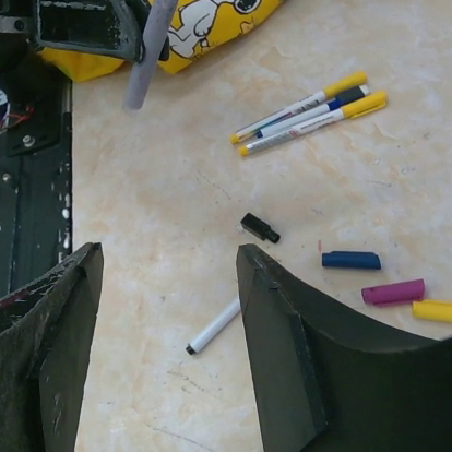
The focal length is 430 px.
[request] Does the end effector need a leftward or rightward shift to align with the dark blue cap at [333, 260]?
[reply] right
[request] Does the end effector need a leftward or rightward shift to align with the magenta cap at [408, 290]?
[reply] right
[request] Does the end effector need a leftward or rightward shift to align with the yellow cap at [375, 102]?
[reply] right
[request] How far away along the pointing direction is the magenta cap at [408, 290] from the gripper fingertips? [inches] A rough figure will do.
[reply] 2 inches
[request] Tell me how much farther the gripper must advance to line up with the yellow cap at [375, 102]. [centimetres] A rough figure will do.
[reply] 23 centimetres
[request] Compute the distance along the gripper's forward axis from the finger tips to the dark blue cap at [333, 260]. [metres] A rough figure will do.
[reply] 0.09 metres
